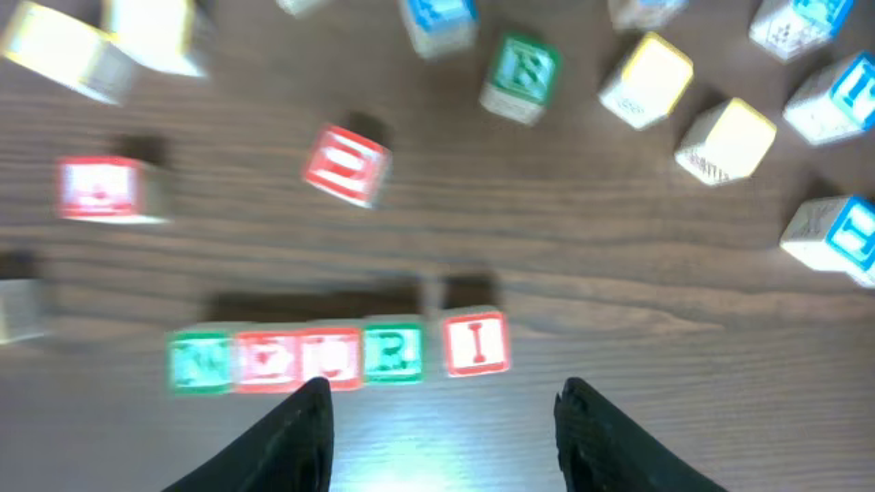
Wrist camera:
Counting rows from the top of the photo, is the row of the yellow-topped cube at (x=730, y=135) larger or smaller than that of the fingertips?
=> smaller
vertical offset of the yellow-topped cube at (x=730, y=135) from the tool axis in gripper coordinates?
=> up by 2.3 cm
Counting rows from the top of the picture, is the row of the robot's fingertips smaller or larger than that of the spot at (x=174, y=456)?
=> smaller
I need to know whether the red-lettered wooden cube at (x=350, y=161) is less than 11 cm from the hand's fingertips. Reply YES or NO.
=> NO
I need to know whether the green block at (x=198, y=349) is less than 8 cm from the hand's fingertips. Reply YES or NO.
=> NO
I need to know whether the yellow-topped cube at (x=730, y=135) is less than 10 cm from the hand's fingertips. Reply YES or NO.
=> NO
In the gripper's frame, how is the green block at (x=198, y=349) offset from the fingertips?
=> left by 11.5 cm, down by 6.5 cm and forward by 9.7 cm
